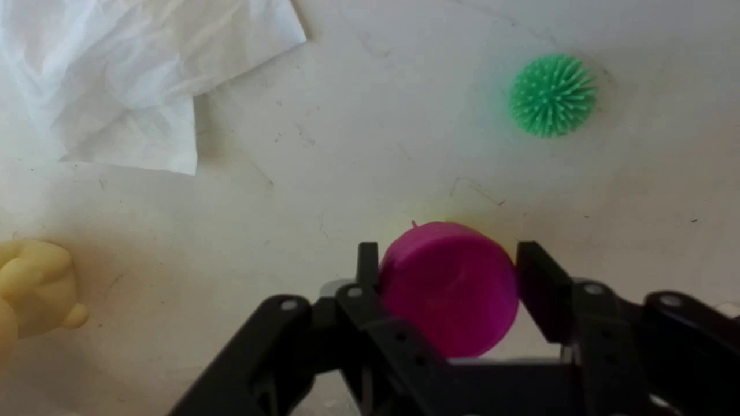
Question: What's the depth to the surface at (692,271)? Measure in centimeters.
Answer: About 27.6 cm from the camera.

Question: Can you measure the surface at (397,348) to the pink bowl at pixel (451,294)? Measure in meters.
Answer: About 0.099 m apart.

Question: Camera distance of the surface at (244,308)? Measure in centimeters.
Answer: Somewhere near 24.9 cm.

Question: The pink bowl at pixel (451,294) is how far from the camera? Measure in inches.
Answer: Maybe 7.3 in.

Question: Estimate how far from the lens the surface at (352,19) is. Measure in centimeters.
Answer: I'd estimate 19.5 cm.

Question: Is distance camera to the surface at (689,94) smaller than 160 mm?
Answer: No

